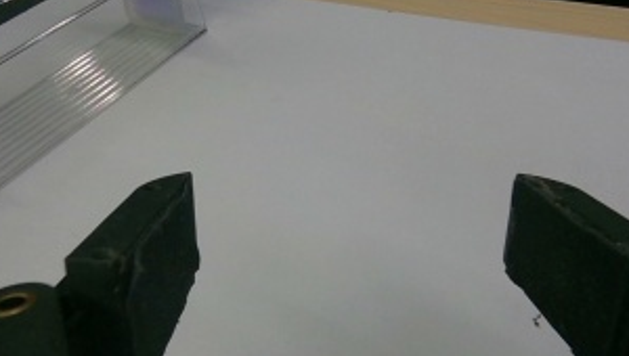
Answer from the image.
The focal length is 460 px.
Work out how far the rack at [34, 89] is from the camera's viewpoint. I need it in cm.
about 39.4 centimeters
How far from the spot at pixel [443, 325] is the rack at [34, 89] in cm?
about 38.5 centimeters
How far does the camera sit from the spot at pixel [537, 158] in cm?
about 26.1 centimeters
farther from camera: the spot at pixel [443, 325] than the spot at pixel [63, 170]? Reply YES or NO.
NO
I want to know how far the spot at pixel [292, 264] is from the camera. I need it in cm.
about 23.7 centimeters
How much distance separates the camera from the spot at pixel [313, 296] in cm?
about 22.3 centimeters
